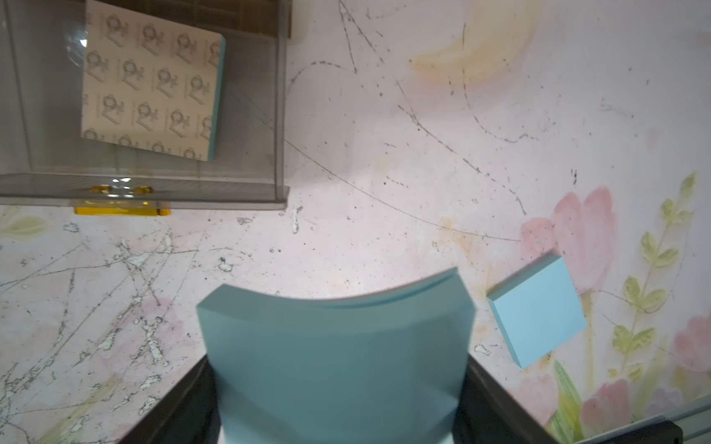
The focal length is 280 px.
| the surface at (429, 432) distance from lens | 96 mm |
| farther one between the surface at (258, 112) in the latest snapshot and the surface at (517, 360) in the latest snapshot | the surface at (517, 360) in the latest snapshot |
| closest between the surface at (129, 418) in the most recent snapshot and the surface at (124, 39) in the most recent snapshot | the surface at (124, 39) in the most recent snapshot |
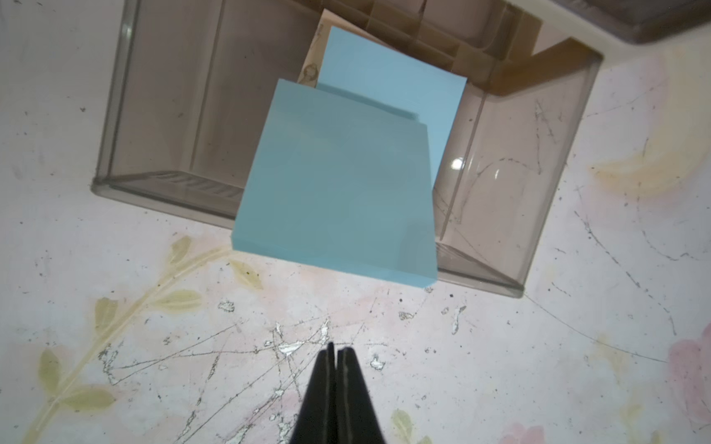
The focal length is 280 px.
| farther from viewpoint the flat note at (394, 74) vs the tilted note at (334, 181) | the flat note |
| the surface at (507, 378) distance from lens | 233 mm |
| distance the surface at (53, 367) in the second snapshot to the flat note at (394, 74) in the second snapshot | 254 mm |
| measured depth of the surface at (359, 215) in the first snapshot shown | 236 mm |
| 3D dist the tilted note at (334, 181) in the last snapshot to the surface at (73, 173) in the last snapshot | 158 mm |
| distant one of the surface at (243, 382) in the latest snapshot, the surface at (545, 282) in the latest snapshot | the surface at (545, 282) in the latest snapshot |
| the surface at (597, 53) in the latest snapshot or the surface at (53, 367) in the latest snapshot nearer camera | the surface at (597, 53) in the latest snapshot |
